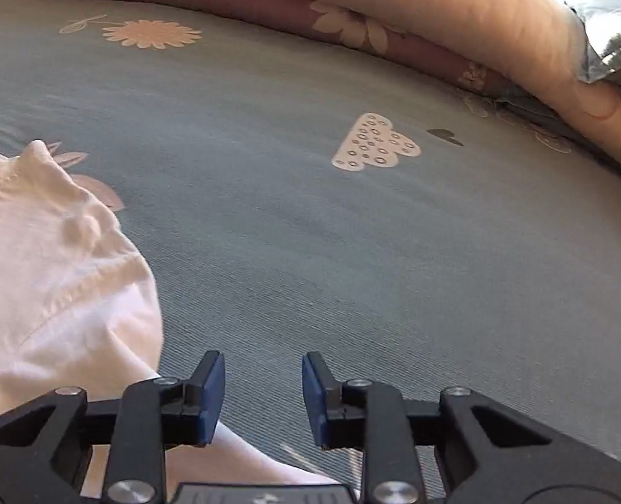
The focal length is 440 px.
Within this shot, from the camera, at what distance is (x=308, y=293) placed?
0.252 meters

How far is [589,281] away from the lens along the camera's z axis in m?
0.326

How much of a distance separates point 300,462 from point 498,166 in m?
0.381

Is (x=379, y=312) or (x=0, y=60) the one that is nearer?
(x=379, y=312)

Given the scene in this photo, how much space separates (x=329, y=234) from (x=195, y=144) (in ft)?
0.453

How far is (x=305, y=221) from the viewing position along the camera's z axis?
300 millimetres

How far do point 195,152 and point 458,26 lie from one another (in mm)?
447

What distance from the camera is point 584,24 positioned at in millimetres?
559

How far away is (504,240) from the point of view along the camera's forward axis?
0.338 m

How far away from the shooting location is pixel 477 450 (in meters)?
0.066

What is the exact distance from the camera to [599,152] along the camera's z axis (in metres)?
0.570

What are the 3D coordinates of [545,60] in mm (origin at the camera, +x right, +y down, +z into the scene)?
(334, -265, 526)

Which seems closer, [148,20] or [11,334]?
[11,334]

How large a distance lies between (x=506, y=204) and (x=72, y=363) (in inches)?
14.38

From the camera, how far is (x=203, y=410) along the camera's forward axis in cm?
9.6

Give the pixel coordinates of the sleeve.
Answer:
[117,319]

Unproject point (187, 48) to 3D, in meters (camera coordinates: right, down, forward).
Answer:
(-0.158, -0.272, 0.540)

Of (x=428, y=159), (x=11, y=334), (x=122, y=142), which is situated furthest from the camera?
(x=428, y=159)
